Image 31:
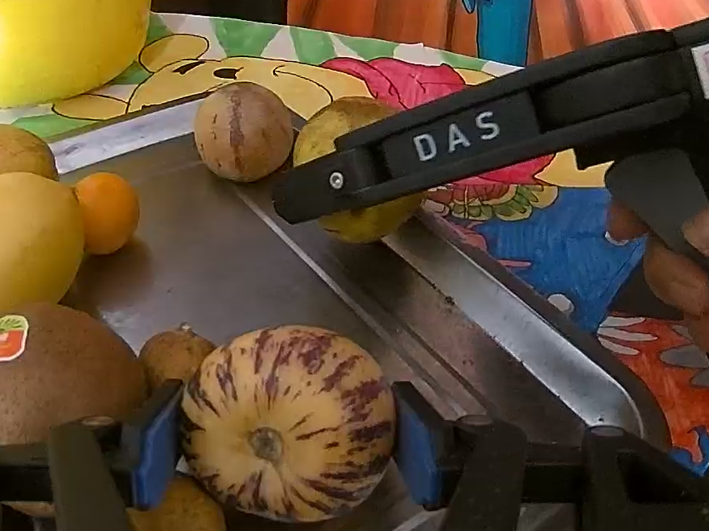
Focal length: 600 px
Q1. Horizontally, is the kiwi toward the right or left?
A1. left

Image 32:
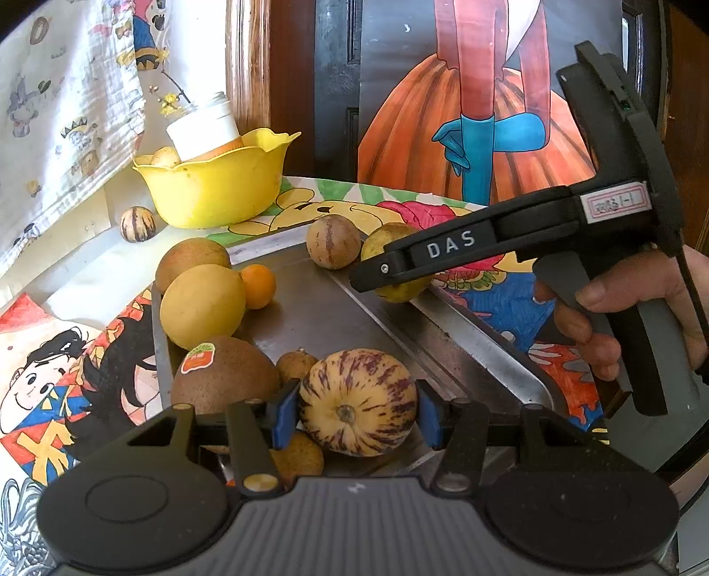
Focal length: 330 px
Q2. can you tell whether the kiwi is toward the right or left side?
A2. left

